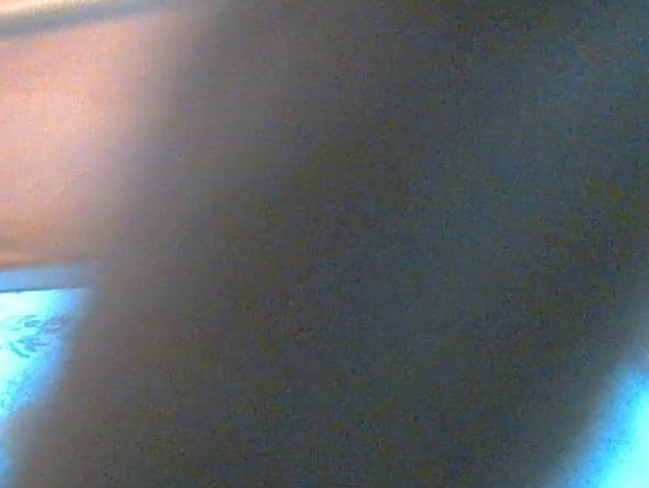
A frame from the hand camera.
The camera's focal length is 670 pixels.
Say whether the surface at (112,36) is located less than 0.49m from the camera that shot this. Yep
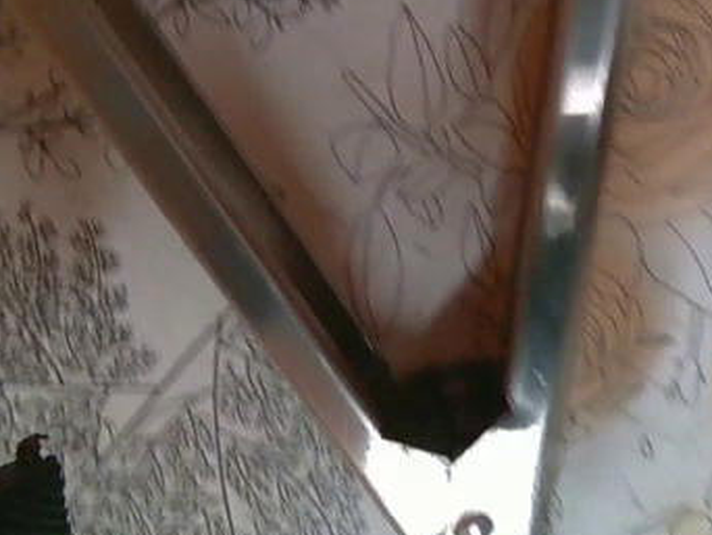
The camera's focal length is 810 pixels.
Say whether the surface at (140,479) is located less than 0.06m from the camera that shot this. Nope
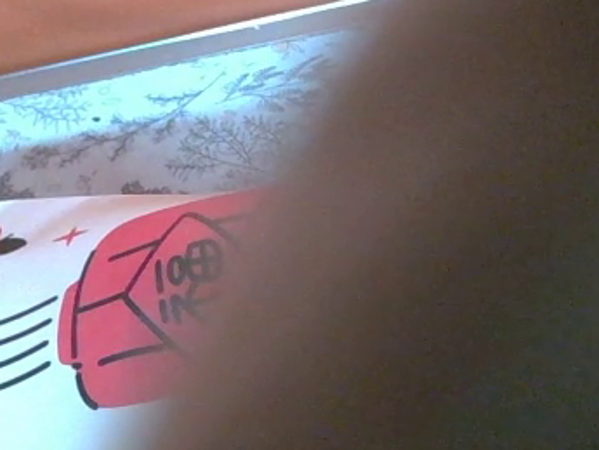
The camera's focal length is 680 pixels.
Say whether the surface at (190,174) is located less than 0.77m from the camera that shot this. Yep
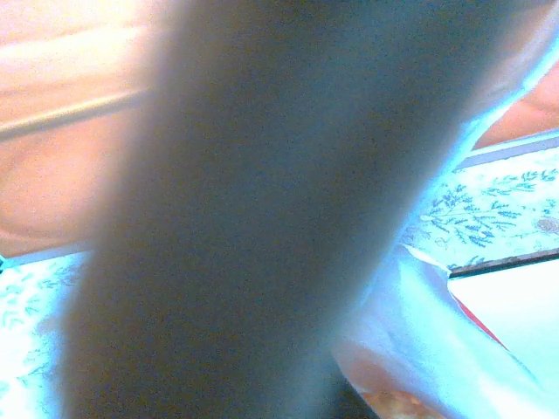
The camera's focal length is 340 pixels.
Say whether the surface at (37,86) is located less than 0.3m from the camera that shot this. Nope
